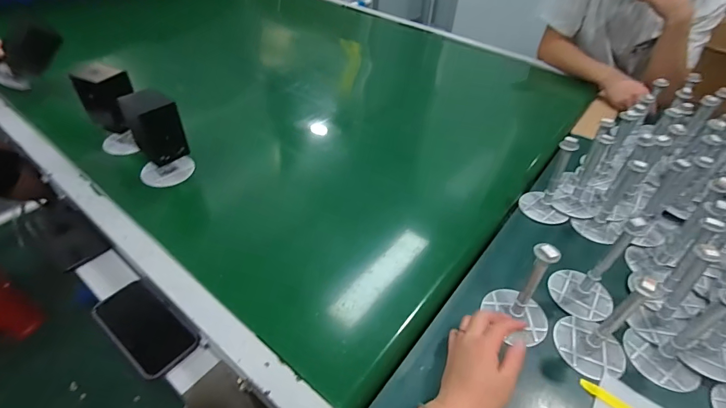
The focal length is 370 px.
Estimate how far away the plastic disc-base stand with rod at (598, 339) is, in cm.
47.7
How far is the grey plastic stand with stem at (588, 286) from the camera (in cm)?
53.9
